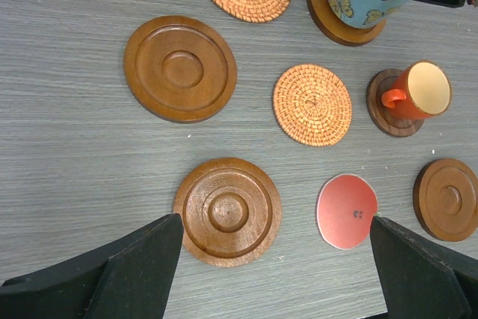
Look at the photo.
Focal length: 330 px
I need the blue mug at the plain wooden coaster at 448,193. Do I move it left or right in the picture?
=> Right
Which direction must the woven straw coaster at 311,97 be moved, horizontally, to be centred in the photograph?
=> Left
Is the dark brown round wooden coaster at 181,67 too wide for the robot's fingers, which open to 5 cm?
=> Yes
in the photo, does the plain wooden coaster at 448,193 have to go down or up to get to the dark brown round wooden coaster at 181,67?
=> Up
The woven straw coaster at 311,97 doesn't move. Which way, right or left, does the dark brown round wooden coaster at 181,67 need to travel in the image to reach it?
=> Right
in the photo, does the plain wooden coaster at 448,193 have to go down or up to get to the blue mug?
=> Up
